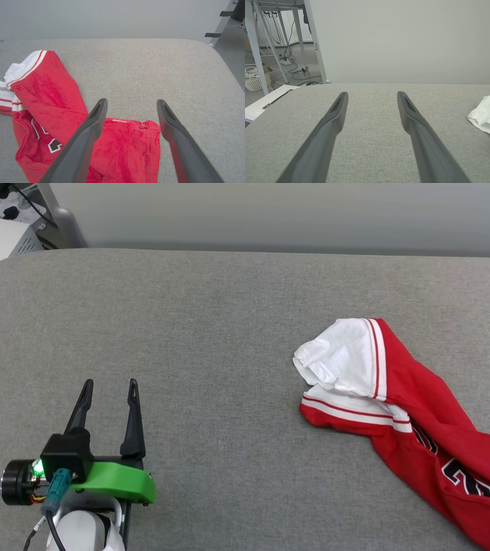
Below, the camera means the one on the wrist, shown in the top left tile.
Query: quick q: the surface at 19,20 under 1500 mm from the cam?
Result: yes
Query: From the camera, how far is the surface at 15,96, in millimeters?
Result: Around 213 mm.
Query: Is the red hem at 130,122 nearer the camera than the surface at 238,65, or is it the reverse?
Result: The red hem at 130,122 is nearer the lens.
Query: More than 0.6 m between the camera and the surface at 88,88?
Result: no
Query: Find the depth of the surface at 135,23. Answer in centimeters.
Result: I'd estimate 55.6 cm.
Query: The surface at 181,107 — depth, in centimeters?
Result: I'd say 24.4 cm.
